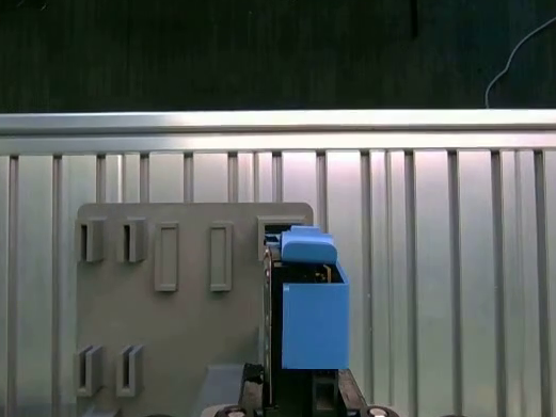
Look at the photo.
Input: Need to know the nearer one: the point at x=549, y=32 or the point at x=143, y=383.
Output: The point at x=143, y=383, I think.
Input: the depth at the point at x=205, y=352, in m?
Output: It's 0.366 metres away.
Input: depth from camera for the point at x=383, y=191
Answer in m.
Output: About 0.380 metres from the camera.
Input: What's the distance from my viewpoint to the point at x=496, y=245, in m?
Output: Approximately 0.382 metres.
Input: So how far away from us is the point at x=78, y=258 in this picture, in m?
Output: It's roughly 0.343 metres from the lens.
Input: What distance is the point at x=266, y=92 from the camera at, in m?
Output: I'd estimate 1.192 metres.
